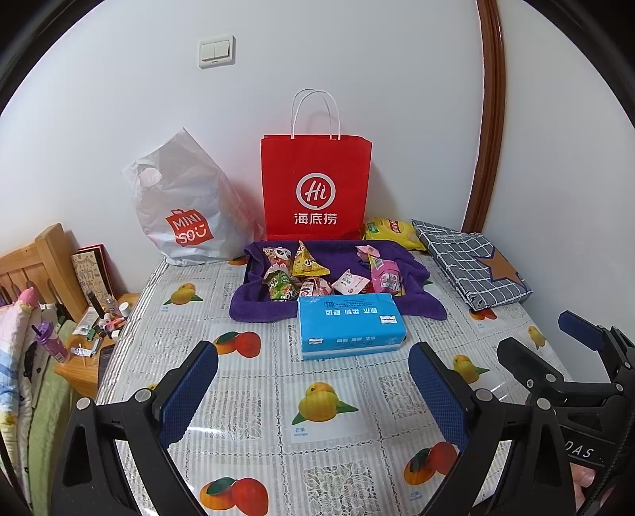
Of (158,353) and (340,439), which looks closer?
(340,439)

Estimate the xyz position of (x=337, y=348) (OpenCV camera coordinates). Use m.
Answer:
(0.035, 0.104, 0.337)

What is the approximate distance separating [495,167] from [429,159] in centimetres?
24.4

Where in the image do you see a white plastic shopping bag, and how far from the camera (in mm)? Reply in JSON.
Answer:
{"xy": [187, 210], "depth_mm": 433}

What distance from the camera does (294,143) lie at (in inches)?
16.95

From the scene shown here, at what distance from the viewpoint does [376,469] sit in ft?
0.707

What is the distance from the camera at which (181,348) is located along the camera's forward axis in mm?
348

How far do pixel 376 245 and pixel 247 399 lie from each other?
440mm

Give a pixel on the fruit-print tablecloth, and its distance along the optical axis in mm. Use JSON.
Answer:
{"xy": [246, 397], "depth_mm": 295}

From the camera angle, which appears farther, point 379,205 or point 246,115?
point 379,205

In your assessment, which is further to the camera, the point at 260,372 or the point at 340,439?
the point at 260,372

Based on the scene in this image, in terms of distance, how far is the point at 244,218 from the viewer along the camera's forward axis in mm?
531

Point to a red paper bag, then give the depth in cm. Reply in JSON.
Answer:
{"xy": [316, 187], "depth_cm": 49.4}

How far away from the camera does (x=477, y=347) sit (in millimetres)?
360

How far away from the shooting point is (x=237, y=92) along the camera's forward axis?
17.33 inches

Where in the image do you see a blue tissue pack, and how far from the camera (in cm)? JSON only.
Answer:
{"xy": [351, 326], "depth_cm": 33.3}

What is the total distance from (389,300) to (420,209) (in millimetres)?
456

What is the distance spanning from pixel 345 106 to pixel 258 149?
0.245m

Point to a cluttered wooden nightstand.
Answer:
[91, 341]

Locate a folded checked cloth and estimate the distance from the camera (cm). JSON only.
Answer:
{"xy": [472, 266], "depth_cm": 53.8}

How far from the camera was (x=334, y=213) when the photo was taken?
20.95 inches

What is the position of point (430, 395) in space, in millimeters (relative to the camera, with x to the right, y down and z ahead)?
(49, 50, 84)

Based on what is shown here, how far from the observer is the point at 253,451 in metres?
0.232
